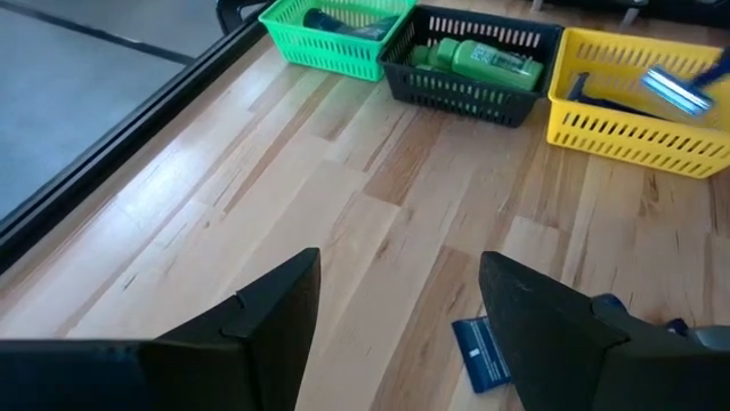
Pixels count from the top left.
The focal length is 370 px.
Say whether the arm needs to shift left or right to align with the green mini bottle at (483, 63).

right

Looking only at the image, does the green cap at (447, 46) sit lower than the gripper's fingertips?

no

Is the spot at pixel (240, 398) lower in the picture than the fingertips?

yes

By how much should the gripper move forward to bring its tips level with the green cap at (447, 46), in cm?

~29.9 centimeters

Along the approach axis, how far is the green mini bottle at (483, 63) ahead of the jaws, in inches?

~10.9 inches

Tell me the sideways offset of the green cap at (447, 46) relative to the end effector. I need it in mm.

right: 68 millimeters

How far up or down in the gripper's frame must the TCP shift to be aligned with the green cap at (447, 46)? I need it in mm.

up: 82 millimeters

